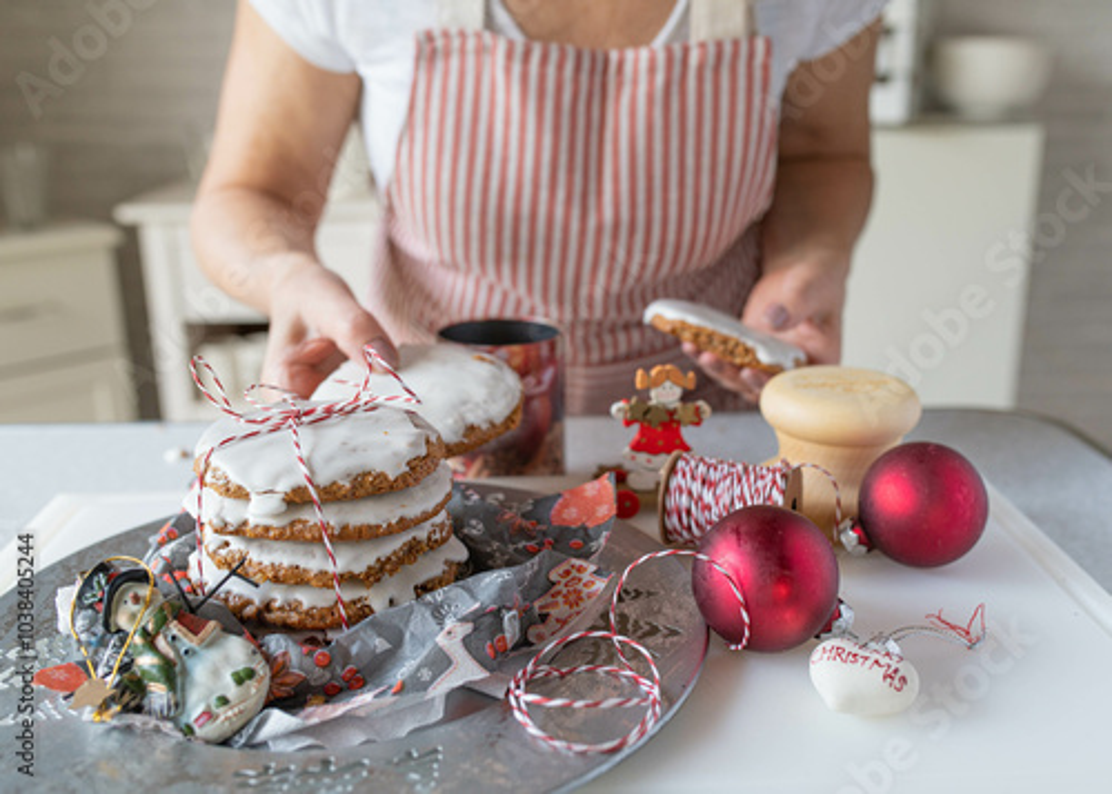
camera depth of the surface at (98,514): 0.768 m
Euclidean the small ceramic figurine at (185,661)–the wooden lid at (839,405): 0.304 m
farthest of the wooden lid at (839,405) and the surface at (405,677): the wooden lid at (839,405)
